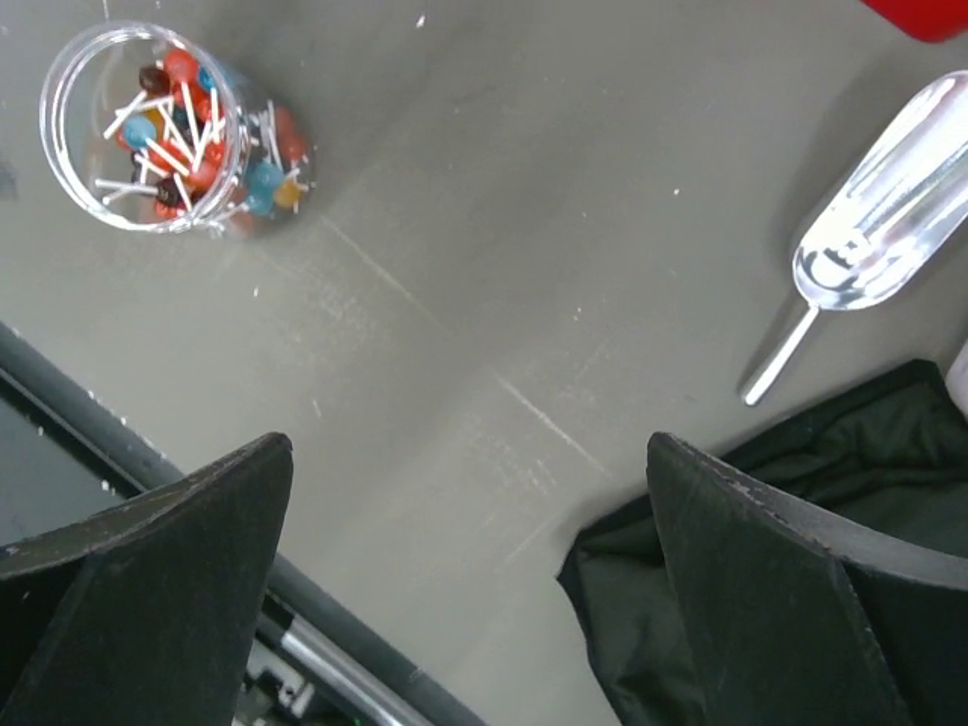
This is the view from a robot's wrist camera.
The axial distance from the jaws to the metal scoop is six inches.
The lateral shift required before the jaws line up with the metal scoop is eight inches right.
